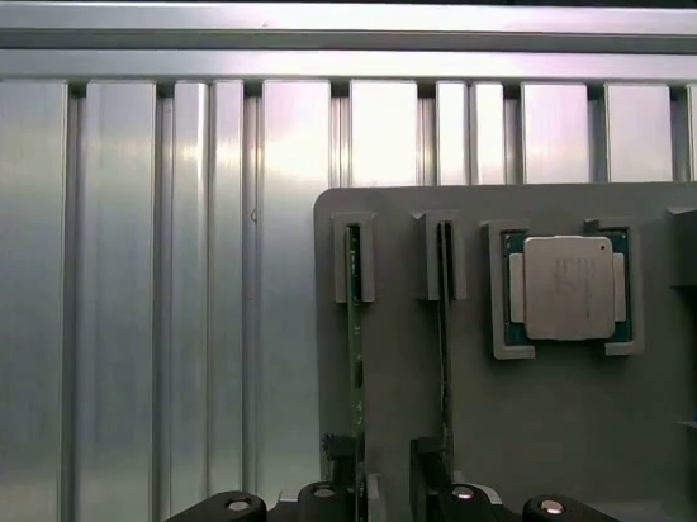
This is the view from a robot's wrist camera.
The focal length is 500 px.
distance from camera to the surface at [243, 37] = 23 centimetres
range the surface at [558, 66] to the surface at [89, 460] = 28 centimetres
camera range to the surface at [252, 288] = 22 centimetres
the surface at [373, 38] z-depth = 23 centimetres
the surface at [558, 66] depth (from camera) = 23 centimetres
